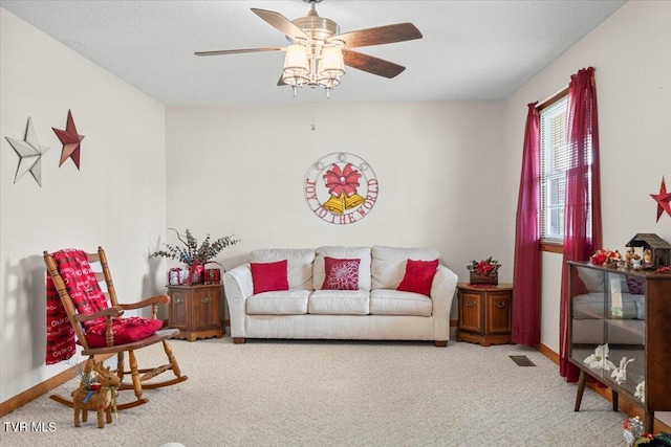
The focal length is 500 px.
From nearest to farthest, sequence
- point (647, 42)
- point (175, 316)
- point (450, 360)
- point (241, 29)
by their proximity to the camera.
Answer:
point (647, 42) < point (241, 29) < point (450, 360) < point (175, 316)

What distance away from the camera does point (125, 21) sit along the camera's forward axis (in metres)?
3.43

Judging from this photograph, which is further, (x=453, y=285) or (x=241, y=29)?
(x=453, y=285)

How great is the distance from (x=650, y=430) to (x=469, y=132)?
3.92 meters

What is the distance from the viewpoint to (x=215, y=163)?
5.99 meters

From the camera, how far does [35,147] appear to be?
11.7 ft

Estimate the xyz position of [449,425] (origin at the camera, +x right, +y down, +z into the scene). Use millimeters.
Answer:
(679, 1207, 2996)

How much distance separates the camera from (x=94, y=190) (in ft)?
14.4

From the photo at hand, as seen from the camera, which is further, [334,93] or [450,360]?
[334,93]

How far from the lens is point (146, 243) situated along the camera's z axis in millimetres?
5480

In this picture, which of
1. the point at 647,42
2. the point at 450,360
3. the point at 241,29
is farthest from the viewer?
the point at 450,360

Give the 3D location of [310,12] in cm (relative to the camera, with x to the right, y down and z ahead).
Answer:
(-14, -123, 292)

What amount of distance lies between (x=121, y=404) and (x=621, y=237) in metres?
3.46

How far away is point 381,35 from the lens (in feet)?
8.75

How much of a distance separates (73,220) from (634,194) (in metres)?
4.08

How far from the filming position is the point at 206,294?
5.29 m

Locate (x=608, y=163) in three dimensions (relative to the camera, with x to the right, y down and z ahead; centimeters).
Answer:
(187, -41, 343)

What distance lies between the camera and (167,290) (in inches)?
226

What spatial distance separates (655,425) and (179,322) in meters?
4.20

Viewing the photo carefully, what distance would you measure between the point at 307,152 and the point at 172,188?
5.51 ft

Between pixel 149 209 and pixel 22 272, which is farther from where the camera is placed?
pixel 149 209

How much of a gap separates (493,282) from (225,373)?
9.12 ft

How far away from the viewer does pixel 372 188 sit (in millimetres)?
5852
